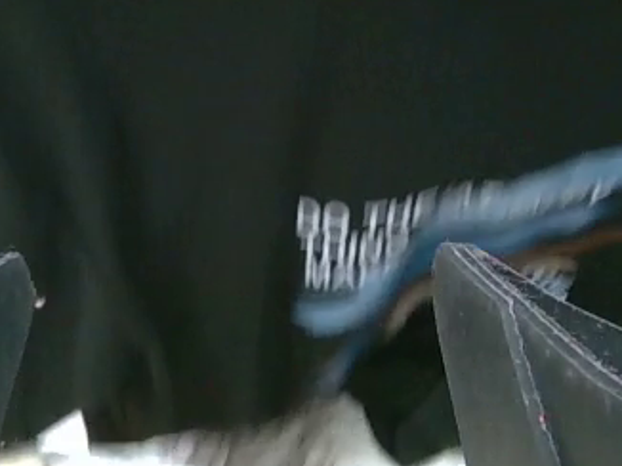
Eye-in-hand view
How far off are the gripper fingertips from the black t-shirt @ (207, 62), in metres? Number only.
0.145

